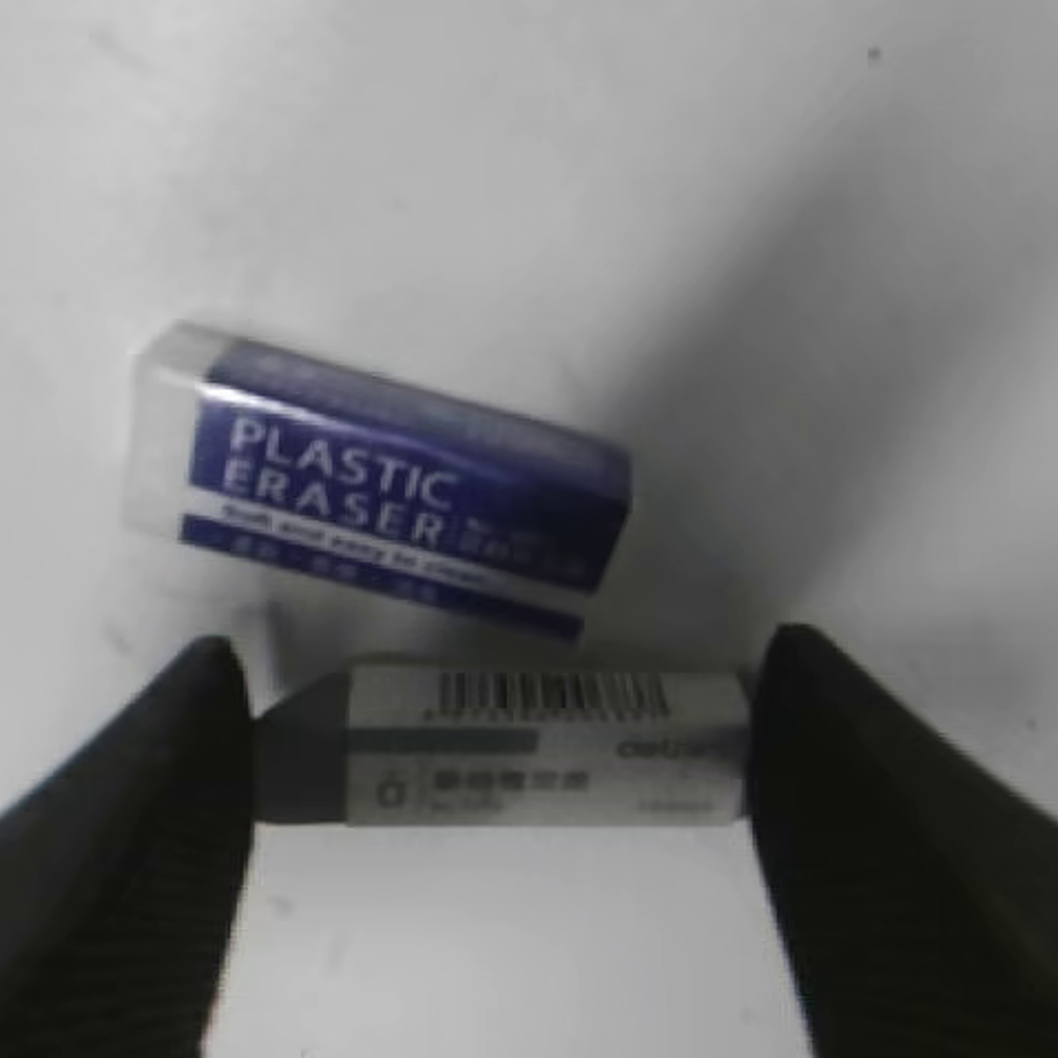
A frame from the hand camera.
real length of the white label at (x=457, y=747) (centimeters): 4.2
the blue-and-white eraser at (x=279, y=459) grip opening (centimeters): 2.2
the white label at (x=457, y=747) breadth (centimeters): 1.6
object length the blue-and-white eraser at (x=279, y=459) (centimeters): 5.0
